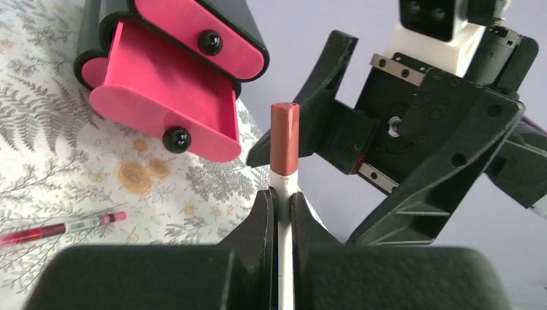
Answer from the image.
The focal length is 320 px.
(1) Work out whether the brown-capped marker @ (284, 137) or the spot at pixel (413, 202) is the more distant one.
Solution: spot at pixel (413, 202)
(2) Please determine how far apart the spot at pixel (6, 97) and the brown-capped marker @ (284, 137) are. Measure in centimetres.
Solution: 33.2
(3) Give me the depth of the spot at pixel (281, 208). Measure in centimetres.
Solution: 11.6
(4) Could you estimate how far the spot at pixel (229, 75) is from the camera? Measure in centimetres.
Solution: 44.1
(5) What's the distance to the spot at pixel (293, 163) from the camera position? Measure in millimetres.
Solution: 139
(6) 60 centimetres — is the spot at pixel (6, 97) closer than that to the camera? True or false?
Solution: true
